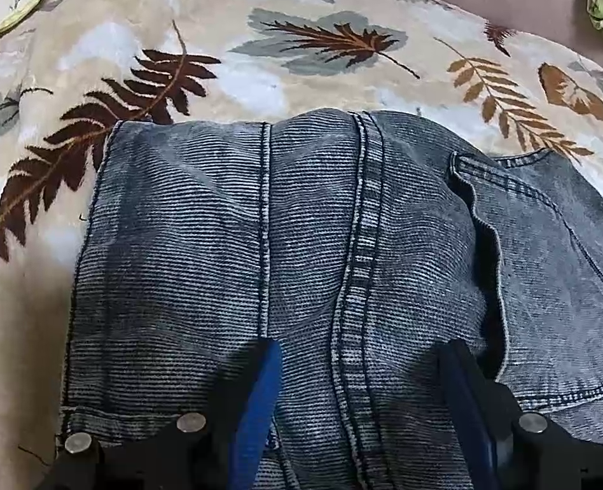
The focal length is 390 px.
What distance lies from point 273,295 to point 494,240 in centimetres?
9.0

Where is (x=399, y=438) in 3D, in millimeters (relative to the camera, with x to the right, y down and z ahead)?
(28, 58, 104)

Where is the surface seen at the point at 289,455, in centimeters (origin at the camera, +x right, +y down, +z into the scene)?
(-0.5, 6.1, 10.2)

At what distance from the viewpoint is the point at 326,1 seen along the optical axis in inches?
13.37

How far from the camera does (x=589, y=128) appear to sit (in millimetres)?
322

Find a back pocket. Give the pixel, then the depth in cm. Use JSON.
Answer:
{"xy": [551, 270], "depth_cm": 15.2}

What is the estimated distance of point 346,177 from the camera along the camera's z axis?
137 millimetres

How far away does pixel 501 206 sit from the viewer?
157mm

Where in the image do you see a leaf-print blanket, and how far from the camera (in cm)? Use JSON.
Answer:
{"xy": [232, 65], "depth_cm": 23.9}

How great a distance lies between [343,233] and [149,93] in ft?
0.51

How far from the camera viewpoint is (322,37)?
0.946ft

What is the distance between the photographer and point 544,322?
13.6 centimetres

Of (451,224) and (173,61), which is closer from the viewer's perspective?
(451,224)

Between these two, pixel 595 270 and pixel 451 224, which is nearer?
pixel 451 224

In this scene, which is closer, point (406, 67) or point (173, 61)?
point (173, 61)

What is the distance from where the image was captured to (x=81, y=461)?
0.201 ft

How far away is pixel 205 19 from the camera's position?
10.67 inches

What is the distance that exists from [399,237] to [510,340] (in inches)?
2.25

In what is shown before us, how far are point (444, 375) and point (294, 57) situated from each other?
0.24 meters
